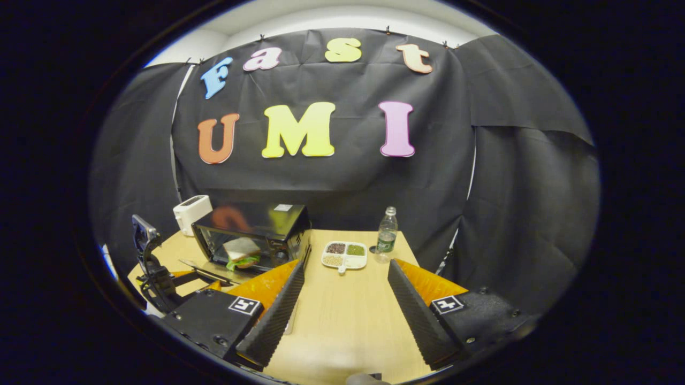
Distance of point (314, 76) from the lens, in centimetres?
Point (314, 76) is at a depth of 62.3 centimetres.
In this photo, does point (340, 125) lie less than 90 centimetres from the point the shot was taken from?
Yes.
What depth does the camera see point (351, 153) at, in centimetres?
The distance between the lens and point (351, 153) is 73.8 centimetres.
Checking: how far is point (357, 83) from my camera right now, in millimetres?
The distance between the lens and point (357, 83) is 633 millimetres.
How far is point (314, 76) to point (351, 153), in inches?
From point (314, 76) to point (351, 153) it is 19.1 inches.
